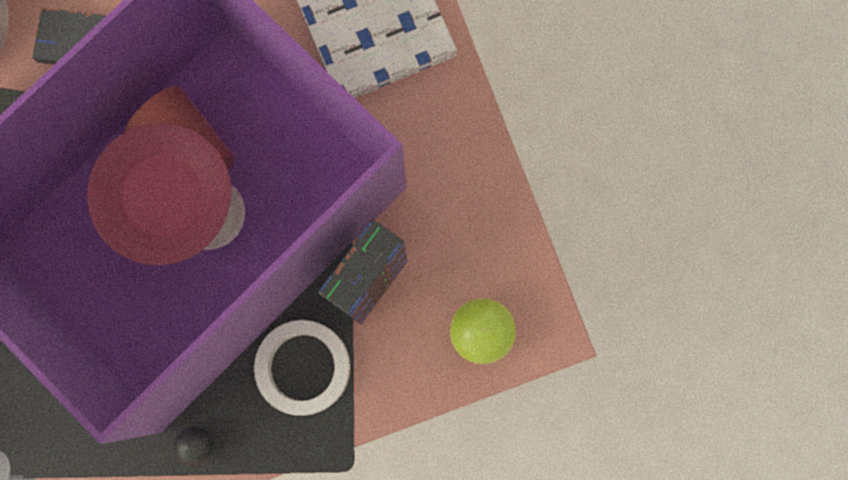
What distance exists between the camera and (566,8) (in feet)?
6.565

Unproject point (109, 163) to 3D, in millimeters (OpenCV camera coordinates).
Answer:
(-339, -83, 1097)

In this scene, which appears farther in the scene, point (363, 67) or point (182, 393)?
point (363, 67)

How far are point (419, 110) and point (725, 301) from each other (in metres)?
0.948

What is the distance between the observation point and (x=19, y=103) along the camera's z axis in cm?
99.2

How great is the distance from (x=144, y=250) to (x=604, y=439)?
3.542 feet

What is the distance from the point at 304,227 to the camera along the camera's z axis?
1194 millimetres

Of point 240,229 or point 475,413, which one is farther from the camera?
point 475,413

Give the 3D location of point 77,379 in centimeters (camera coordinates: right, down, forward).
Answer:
(-35.3, 14.2, 103.4)

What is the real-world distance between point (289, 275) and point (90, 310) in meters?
0.288

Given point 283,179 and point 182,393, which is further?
point 283,179

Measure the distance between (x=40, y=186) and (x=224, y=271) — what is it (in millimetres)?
229

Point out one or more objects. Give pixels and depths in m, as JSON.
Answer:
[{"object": "box", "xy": [365, 272], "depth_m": 1.009}]

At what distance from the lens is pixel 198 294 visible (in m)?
1.183

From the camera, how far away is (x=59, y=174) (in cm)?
117.7

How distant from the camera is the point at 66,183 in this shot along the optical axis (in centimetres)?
120.2

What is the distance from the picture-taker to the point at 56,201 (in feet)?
3.933

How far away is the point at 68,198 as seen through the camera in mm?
1199
